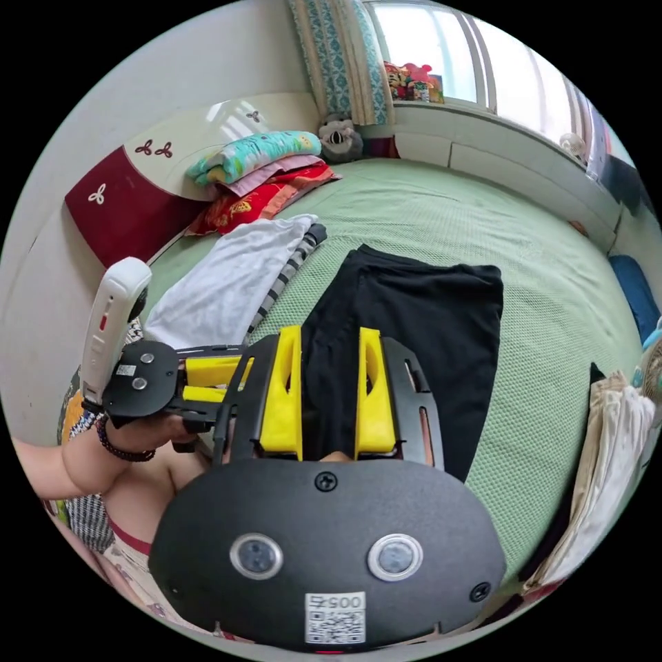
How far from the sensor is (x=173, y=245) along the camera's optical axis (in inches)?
22.83

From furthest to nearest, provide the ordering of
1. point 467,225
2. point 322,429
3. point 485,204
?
point 485,204, point 467,225, point 322,429

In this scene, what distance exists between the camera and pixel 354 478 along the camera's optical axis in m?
0.046

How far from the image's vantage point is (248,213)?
0.469m

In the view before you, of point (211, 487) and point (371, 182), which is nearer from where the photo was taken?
point (211, 487)

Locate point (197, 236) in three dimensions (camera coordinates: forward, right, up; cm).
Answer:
(56.9, -51.1, 37.2)

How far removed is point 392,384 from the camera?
8.0 cm

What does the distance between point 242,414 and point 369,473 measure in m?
0.051

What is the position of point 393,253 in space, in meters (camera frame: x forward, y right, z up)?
(0.326, 0.112, 0.150)

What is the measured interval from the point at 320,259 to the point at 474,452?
1.216ft

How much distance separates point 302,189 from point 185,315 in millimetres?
555

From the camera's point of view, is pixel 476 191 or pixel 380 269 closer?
pixel 380 269

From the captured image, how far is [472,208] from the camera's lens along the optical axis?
1.409 ft

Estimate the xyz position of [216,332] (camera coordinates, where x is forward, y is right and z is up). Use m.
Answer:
(0.255, -0.171, 0.004)

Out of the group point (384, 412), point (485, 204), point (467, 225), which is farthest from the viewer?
point (485, 204)

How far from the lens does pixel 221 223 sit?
1.648ft

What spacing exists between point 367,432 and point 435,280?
0.878 feet

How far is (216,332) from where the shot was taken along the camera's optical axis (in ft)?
0.839

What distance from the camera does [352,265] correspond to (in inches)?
12.31

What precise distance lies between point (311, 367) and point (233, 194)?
63.1 centimetres

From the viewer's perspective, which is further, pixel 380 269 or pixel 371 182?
pixel 371 182

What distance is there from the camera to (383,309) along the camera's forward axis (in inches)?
10.41

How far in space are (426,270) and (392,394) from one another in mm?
267
